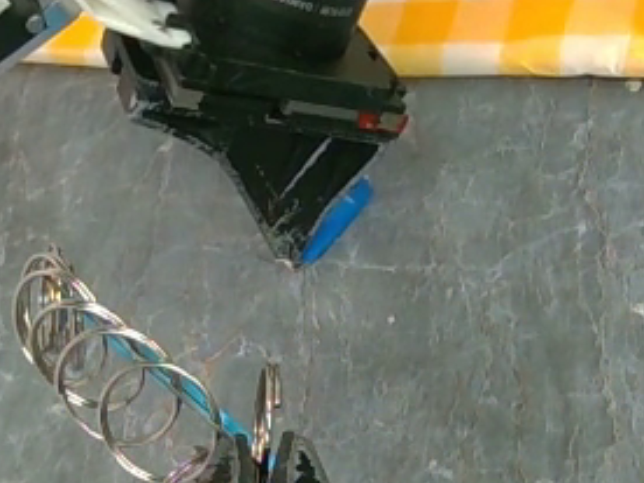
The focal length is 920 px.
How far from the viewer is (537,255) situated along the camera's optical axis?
364mm

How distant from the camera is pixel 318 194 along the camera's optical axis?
0.37 m

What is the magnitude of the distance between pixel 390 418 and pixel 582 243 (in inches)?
3.93

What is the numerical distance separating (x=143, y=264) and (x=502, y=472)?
203 millimetres

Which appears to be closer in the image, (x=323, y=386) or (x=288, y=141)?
(x=288, y=141)

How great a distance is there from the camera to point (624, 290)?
344 mm

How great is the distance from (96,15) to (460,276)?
17.4cm

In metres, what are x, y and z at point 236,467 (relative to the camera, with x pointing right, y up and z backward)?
(-0.012, -0.032, -0.127)

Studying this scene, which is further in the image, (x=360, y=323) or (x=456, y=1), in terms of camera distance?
(x=456, y=1)

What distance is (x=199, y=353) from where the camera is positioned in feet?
1.34

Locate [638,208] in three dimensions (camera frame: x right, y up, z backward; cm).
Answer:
(12.0, 1.2, -35.6)

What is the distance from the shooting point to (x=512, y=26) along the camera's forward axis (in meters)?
0.41

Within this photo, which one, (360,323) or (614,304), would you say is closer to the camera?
(614,304)

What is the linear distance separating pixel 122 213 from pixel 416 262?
16.2 cm

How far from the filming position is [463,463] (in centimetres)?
33.9

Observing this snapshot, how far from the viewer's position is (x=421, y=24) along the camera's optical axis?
42.8cm

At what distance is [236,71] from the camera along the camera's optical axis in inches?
11.70

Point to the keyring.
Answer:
[96, 358]
